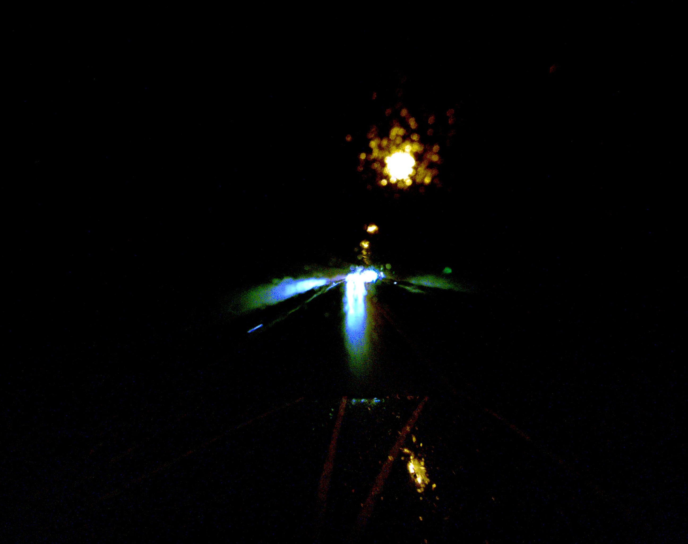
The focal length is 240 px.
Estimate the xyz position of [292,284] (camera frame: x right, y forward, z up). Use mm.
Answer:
(-3376, 15383, -632)

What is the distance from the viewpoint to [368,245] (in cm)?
3065

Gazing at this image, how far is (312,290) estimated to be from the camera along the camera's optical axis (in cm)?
2106

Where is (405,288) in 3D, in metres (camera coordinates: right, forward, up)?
(5.59, 22.49, -1.28)

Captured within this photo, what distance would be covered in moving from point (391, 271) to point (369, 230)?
90.8 feet

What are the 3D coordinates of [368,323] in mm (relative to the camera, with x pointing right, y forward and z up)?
(751, 7969, -1595)

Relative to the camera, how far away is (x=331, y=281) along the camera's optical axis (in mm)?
36566

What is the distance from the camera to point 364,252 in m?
42.3

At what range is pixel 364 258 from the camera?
195ft

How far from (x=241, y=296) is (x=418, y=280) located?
18.8 meters

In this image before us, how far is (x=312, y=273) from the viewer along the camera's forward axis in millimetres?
23552

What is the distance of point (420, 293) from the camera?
17310 mm

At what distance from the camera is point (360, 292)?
19.0 meters

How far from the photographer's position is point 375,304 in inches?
490
